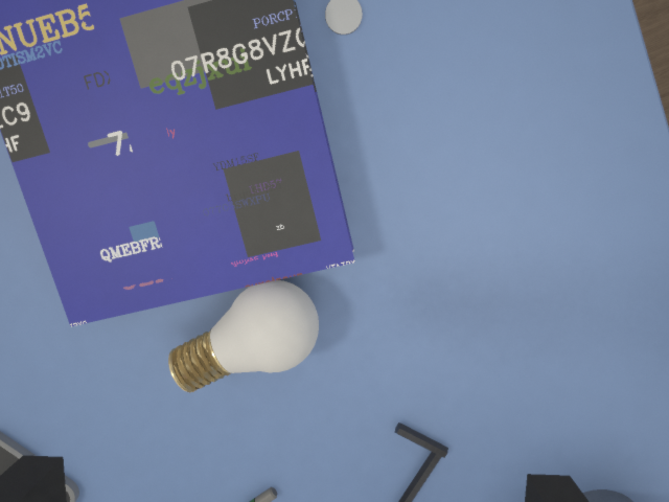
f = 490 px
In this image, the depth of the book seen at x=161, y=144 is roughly 0.23 meters.
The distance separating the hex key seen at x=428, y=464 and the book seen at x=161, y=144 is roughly 0.23 meters.
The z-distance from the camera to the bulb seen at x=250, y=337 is 0.23 meters.
